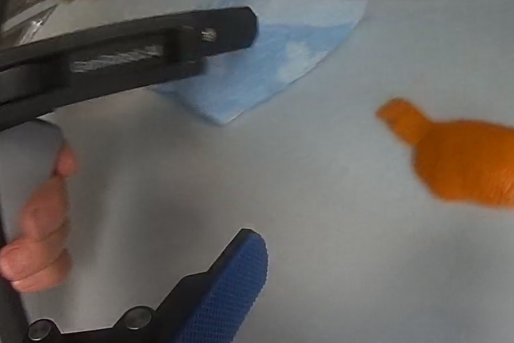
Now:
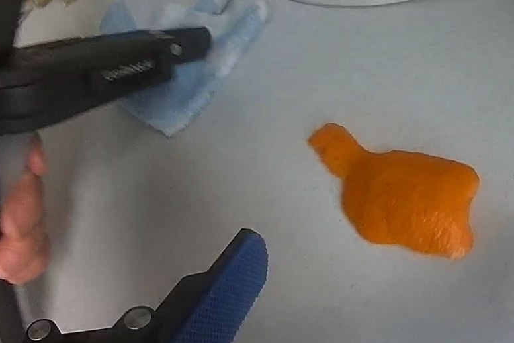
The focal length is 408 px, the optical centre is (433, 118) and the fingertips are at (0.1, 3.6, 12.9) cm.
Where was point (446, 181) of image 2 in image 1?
[510, 143]
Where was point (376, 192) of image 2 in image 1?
[447, 154]
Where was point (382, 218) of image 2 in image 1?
[455, 175]
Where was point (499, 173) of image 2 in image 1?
out of view
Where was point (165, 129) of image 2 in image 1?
[218, 118]
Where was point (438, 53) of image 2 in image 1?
[487, 38]
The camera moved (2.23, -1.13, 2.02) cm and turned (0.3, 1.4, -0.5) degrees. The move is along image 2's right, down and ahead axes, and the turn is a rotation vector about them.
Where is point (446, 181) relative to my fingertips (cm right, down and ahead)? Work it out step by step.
Match in image 1: (510, 143)
Lens distortion: small
With the camera's turn undone = (510, 143) rotated by (-0.3, -1.4, 0.5) degrees = (500, 146)
Disparity in x = 500 − 446 = 54 px
Pixels from centre = 500 − 433 = 67 px
Depth = (focal length × move right − pixels from centre × move ahead) ÷ disparity = (408 × 2.23 − 67 × 2.02) ÷ 54 = (909.84 − 135.34) ÷ 54 = 774.5 ÷ 54 = 14.3 cm
Right of the camera = (x − centre x) × depth ÷ focal length = (446 − 433) × 14.3 ÷ 408 = 0.5 cm
Down from the camera = (y − centre y) × depth ÷ focal length = (181 − 118) × 14.3 ÷ 408 = 2.2 cm
From the fingertips = (right, down, depth) − fingertips = (0.5, 2.2, 14.3) − (0.1, 3.6, 12.9) = (0.4, -1.4, 1.4) cm
Between the fingers? no
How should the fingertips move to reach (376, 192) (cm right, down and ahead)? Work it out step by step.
Match in image 1: (447, 154)
Lens distortion: small
With the camera's turn undone = (447, 154) rotated by (-0.3, -1.4, 0.5) degrees = (437, 156)
Disparity in x = 437 − 376 = 61 px
Pixels from centre = 437 − 433 = 4 px
Depth = (focal length × move right − pixels from centre × move ahead) ÷ disparity = (408 × 2.23 − 4 × 2.02) ÷ 61 = (909.84 − 8.08) ÷ 61 = 901.76 ÷ 61 = 14.8 cm
Right of the camera = (x − centre x) × depth ÷ focal length = (376 − 433) × 14.8 ÷ 408 = -2.1 cm
Down from the camera = (y − centre y) × depth ÷ focal length = (192 − 118) × 14.8 ÷ 408 = 2.7 cm
From the fingertips = (right, down, depth) − fingertips = (-2.1, 2.7, 14.8) − (0.1, 3.6, 12.9) = (-2.2, -0.9, 1.9) cm
Between the fingers? no
